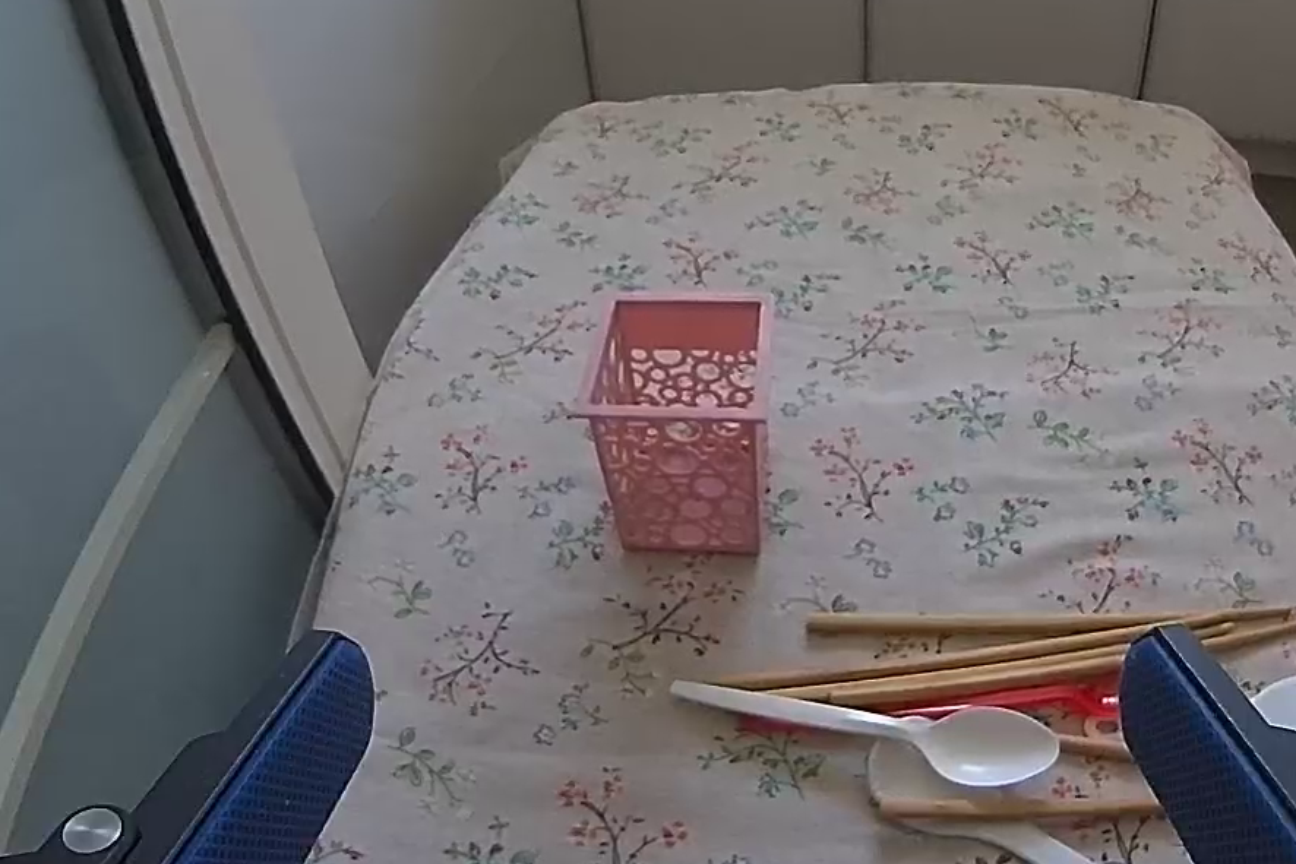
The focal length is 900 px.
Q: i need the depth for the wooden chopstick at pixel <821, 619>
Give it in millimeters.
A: 392
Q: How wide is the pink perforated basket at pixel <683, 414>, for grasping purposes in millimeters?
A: 74
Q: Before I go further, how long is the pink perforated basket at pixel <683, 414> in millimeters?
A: 120
